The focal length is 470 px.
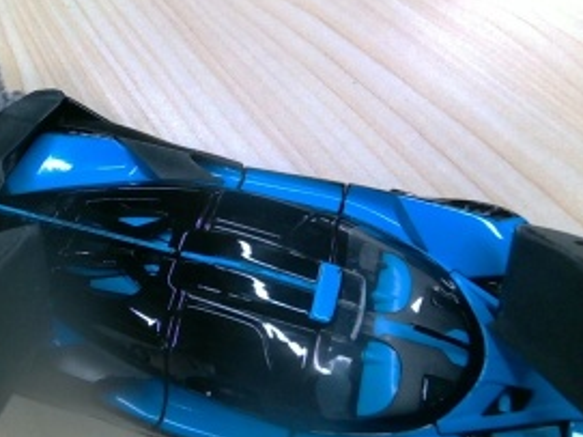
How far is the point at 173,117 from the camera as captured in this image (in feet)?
0.495

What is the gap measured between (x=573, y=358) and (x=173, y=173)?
0.082 metres

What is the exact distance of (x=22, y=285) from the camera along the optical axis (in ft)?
0.230

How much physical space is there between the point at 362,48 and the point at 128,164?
0.332 ft

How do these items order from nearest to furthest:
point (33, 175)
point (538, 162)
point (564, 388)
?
point (564, 388) < point (33, 175) < point (538, 162)

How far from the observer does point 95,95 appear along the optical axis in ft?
0.506

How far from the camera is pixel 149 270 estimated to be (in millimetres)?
90

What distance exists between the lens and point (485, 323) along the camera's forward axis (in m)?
0.098

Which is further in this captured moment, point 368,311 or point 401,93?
point 401,93

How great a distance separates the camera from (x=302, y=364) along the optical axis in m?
0.085

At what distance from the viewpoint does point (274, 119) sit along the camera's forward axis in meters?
0.152

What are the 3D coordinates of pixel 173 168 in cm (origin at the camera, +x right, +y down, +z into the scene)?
(-2.8, -1.2, 10.7)

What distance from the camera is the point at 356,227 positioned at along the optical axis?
0.338 ft

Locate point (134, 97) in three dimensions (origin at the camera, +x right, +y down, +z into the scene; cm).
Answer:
(-5.4, -4.1, 15.5)

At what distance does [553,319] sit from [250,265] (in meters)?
0.050

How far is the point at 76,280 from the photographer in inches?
3.60

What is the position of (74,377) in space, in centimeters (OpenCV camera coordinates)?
(-4.2, 3.1, 8.6)

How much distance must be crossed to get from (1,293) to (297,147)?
100mm

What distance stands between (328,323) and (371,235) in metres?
0.025

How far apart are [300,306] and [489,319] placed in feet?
0.131

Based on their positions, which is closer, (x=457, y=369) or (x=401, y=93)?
(x=457, y=369)

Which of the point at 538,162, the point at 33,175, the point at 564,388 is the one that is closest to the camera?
the point at 564,388

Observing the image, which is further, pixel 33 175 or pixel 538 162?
pixel 538 162
